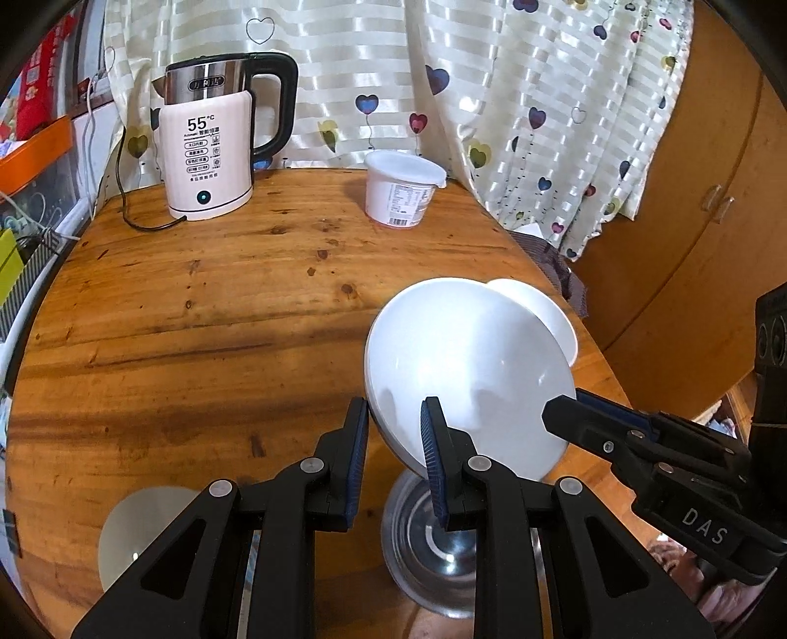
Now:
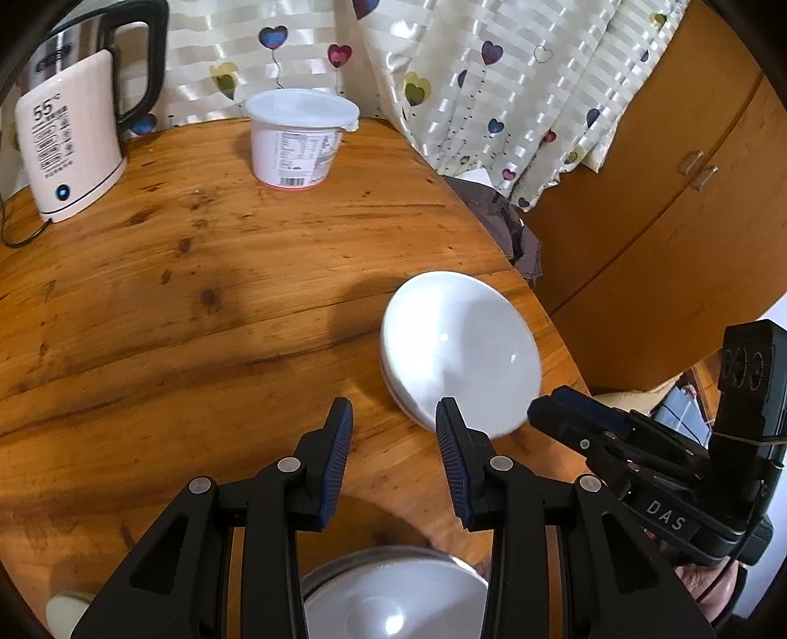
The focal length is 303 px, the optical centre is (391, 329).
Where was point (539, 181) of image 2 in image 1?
[584, 232]
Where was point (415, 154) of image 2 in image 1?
[482, 209]
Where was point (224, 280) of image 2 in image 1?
[358, 280]
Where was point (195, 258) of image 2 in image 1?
[332, 263]
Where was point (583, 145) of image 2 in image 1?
[619, 196]
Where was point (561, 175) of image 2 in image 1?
[602, 225]
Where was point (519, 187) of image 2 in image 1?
[566, 238]
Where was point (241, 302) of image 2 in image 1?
[372, 295]
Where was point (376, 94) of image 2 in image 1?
[448, 158]
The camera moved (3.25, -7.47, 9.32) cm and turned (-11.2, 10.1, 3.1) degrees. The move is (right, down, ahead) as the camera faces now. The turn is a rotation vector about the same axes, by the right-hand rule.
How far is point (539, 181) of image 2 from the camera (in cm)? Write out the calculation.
Match in image 1: (584, 232)
Lens distortion: too large to triangulate
Depth ≈ 71.8 cm
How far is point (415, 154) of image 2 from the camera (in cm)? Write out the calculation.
Match in image 1: (482, 209)
Lens distortion: too large to triangulate
Depth ≈ 41.4 cm
